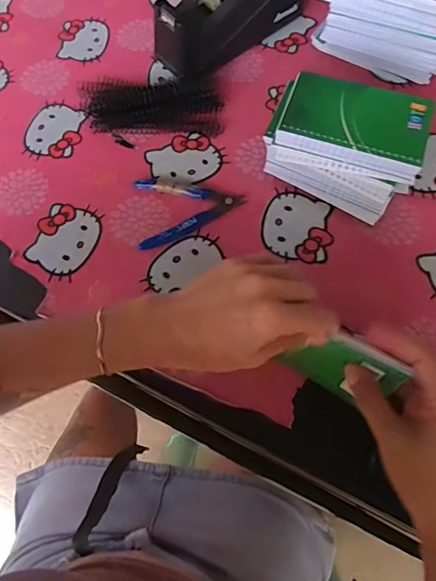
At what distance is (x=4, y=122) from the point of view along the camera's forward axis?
56.2 cm

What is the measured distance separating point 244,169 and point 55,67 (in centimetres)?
30.7

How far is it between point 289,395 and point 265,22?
0.456 metres

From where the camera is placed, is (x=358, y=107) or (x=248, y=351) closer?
(x=248, y=351)

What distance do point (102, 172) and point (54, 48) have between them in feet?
0.769

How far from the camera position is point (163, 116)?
0.544 meters

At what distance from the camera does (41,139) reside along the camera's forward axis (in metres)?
0.551

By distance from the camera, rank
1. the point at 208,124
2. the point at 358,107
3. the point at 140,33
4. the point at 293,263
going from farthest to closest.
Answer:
the point at 140,33
the point at 208,124
the point at 293,263
the point at 358,107

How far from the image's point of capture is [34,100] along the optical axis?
575mm

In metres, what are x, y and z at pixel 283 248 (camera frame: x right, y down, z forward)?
(0.068, -0.045, 0.497)

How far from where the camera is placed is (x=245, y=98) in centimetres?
56.3

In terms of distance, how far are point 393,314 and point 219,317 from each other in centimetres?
22.0

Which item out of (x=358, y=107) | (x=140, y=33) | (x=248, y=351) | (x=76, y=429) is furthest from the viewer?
(x=76, y=429)

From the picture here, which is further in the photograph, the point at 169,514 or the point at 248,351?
the point at 169,514

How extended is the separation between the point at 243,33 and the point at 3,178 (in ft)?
1.143

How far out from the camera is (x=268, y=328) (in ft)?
1.110

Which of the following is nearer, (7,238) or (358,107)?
(358,107)

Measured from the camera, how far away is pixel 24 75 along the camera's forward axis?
23.29 inches

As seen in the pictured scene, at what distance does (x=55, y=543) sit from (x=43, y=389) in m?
0.270

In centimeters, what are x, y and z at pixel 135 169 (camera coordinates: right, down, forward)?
(-9.7, -14.2, 53.2)

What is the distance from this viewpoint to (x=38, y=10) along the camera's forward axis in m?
0.637

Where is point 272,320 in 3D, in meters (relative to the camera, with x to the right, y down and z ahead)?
(0.038, 0.019, 0.338)

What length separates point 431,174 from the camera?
52.1 cm
